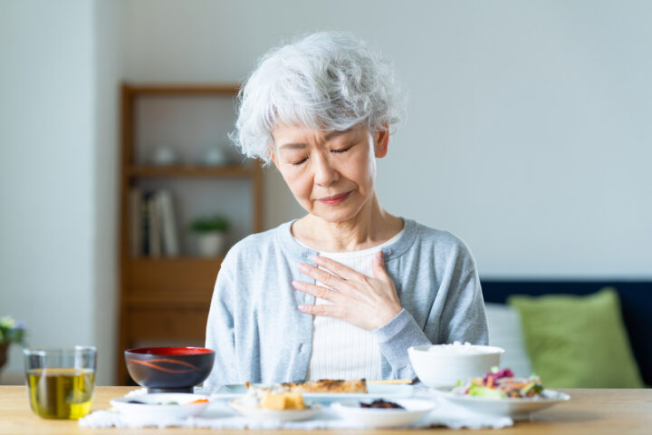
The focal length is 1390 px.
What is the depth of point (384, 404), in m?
1.566
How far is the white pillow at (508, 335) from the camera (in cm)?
414.2
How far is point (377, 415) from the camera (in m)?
1.534
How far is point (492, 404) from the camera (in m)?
1.584
